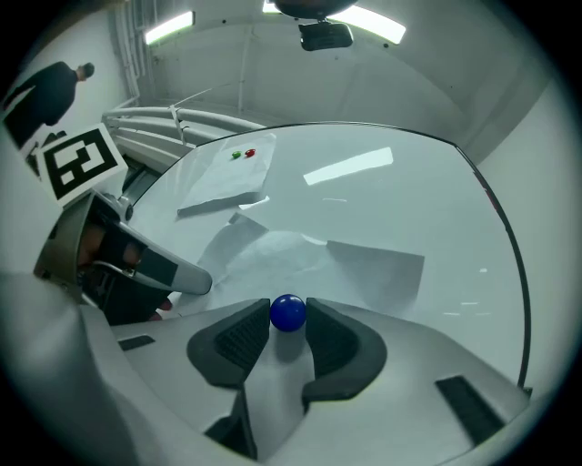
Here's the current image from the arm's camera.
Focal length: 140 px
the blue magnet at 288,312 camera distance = 100 millimeters.
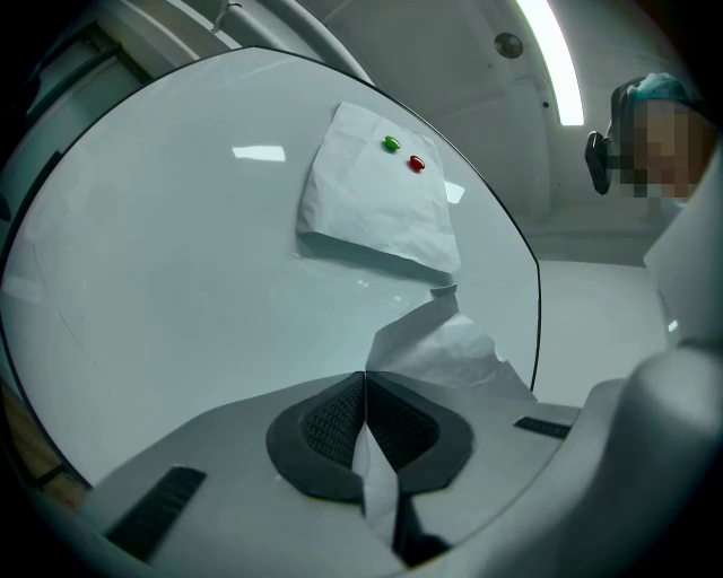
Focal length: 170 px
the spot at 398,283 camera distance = 178 millimeters.
